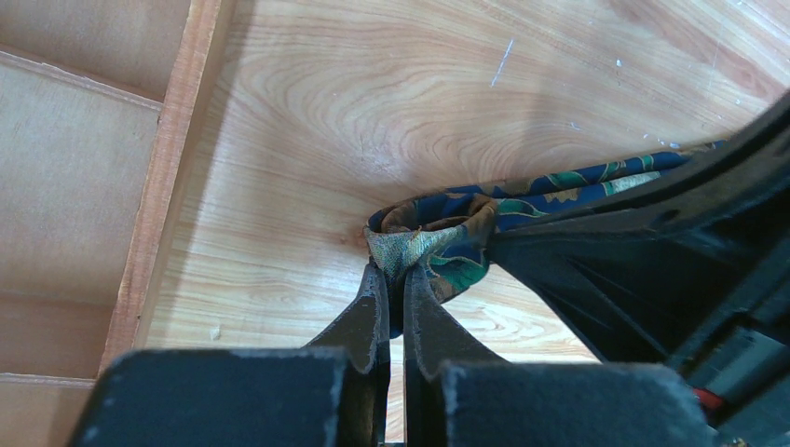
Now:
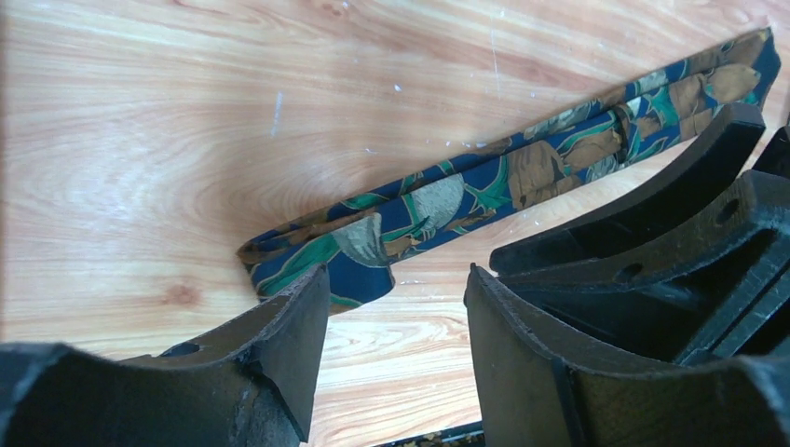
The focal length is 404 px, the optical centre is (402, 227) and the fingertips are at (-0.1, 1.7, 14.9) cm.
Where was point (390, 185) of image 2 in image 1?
[594, 169]
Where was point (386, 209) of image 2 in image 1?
[586, 193]
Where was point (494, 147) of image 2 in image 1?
[695, 150]
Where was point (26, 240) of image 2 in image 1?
[239, 142]
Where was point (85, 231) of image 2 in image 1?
[293, 146]
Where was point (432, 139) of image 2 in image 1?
[633, 127]
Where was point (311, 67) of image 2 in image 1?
[548, 18]
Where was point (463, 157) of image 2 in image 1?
[664, 155]
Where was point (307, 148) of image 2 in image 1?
[519, 107]
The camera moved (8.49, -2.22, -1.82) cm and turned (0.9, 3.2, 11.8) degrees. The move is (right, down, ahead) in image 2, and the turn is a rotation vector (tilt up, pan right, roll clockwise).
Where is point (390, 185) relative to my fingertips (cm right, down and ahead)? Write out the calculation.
Same point in image 1: (594, 169)
Lens distortion: small
Corrected for the turn = (594, 169) rotated by (-0.9, -3.2, -11.8) degrees = (552, 142)
Parallax in x = 552 − 390 = 162 px
Pixels from centre = 552 − 402 = 150 px
Depth = (focal length × move right − pixels from centre × move ahead) ÷ parallax = (404 × 8.49 − 150 × (-1.82)) ÷ 162 = (3429.96 − (-273)) ÷ 162 = 3702.96 ÷ 162 = 22.9 cm
Right of the camera = (x − centre x) × depth ÷ focal length = (390 − 402) × 22.9 ÷ 404 = -0.7 cm
Down from the camera = (y − centre y) × depth ÷ focal length = (185 − 227) × 22.9 ÷ 404 = -2.4 cm
Offset = (right, down, depth) − fingertips = (-0.7, -2.4, 22.9) − (-0.1, 1.7, 14.9) = (-0.6, -4.1, 8.0) cm
Between the fingers? no
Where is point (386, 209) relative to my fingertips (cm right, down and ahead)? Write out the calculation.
Same point in image 1: (586, 193)
Lens distortion: small
Corrected for the turn = (586, 193) rotated by (-0.9, -3.2, -11.8) degrees = (549, 166)
Parallax in x = 549 − 386 = 163 px
Pixels from centre = 549 − 402 = 147 px
Depth = (focal length × move right − pixels from centre × move ahead) ÷ parallax = (404 × 8.49 − 147 × (-1.82)) ÷ 163 = (3429.96 − (-267.54)) ÷ 163 = 3697.5 ÷ 163 = 22.7 cm
Right of the camera = (x − centre x) × depth ÷ focal length = (386 − 402) × 22.7 ÷ 404 = -0.9 cm
Down from the camera = (y − centre y) × depth ÷ focal length = (209 − 227) × 22.7 ÷ 404 = -1.0 cm
Offset = (right, down, depth) − fingertips = (-0.9, -1.0, 22.7) − (-0.1, 1.7, 14.9) = (-0.8, -2.7, 7.8) cm
Between the fingers? no
